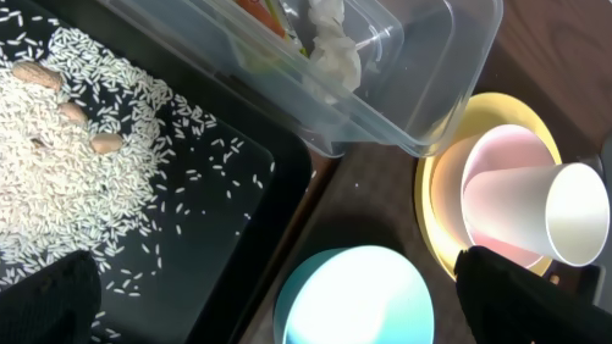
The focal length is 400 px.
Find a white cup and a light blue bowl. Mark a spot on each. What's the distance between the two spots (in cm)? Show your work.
White cup: at (536, 207), depth ~ 28.1 cm
Light blue bowl: at (354, 304), depth ~ 30.6 cm
Difference in the image plane ~ 14.8 cm
Depth difference = 30.6 - 28.1 = 2.5 cm
Total distance = sqrt(difference in the image plane**2 + depth difference**2) = sqrt(14.8**2 + 2.5**2) = 15.0 cm
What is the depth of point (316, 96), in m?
0.23
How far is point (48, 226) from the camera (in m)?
0.24
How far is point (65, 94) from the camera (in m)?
0.24
